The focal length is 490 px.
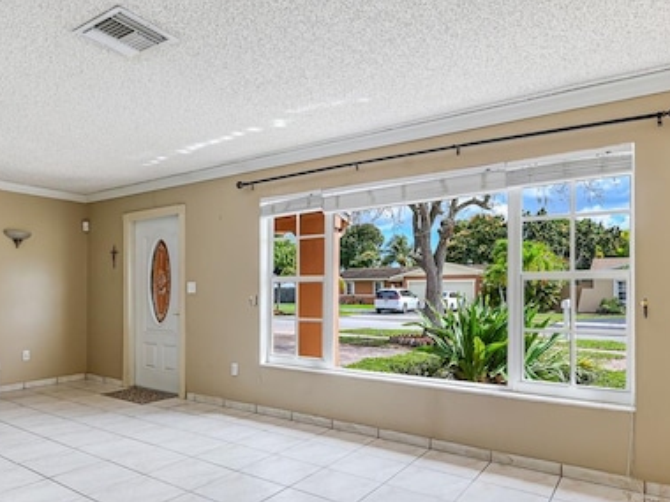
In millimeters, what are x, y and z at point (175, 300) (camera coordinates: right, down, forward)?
(-1895, 588, 5567)

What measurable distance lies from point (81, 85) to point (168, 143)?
1.27m

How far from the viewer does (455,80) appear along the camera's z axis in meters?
3.28

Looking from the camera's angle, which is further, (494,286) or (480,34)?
(494,286)

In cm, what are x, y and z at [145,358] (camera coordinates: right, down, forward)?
(-238, 135, 579)

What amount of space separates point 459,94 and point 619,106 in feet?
3.15

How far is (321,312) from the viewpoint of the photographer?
4.66 metres

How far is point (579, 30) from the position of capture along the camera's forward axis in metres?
2.77

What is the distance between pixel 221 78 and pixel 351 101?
937 mm

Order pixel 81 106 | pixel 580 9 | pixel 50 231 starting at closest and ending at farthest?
pixel 580 9 < pixel 81 106 < pixel 50 231

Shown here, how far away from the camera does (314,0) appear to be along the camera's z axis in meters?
2.34

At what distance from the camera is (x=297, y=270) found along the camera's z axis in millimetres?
4854

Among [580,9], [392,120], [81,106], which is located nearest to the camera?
[580,9]

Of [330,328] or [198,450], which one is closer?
[198,450]

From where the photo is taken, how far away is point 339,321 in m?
4.70

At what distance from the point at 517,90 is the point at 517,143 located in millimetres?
389

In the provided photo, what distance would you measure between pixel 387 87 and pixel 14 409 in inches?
181

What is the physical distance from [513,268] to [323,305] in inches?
65.8

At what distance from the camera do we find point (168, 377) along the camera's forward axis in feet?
18.2

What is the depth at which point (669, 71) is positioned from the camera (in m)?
3.27

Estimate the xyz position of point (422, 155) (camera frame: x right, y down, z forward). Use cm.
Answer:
(65, -73, 410)

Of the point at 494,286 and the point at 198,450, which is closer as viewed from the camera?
the point at 198,450

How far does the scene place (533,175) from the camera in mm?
3667
